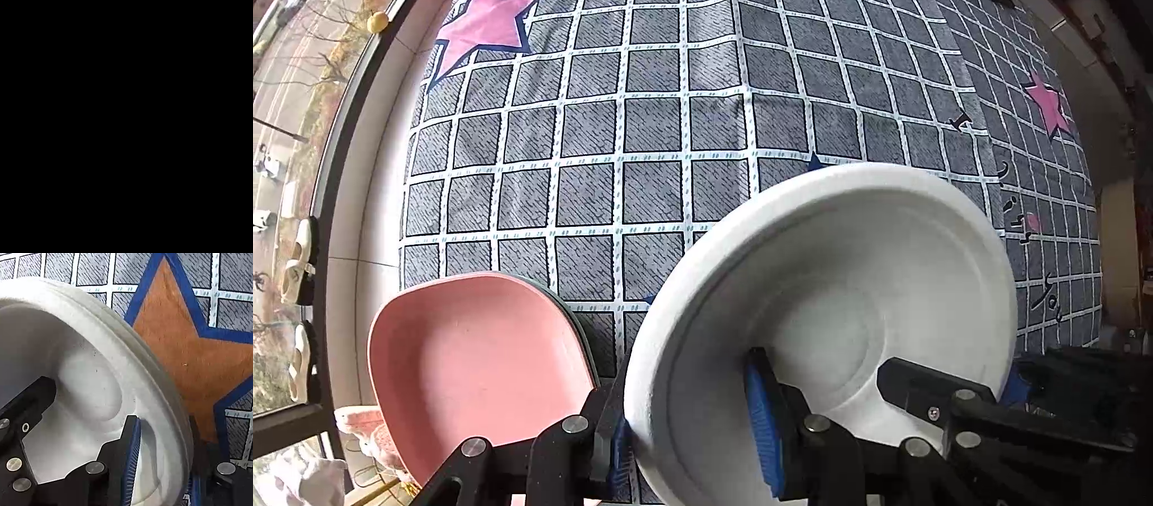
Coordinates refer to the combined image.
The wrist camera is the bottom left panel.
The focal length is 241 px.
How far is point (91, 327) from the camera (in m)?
0.084
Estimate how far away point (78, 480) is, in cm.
7.2
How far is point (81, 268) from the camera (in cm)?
18.2
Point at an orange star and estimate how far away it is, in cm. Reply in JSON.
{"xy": [196, 348], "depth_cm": 17.0}
